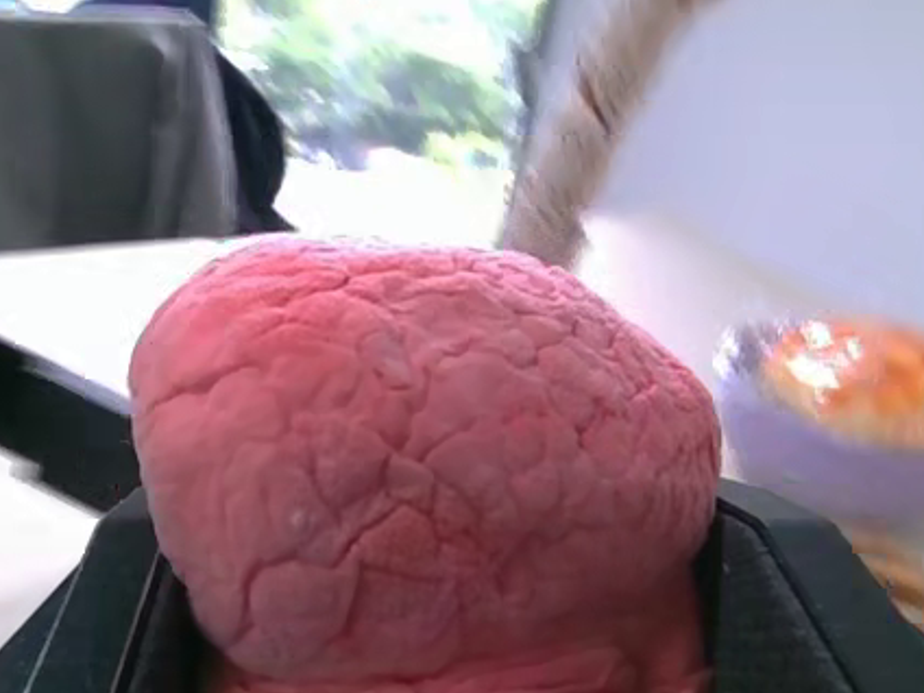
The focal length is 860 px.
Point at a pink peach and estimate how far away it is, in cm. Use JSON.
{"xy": [419, 548], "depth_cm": 6.8}
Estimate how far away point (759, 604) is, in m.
0.072
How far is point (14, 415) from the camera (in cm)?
17.0
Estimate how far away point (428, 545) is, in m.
0.068
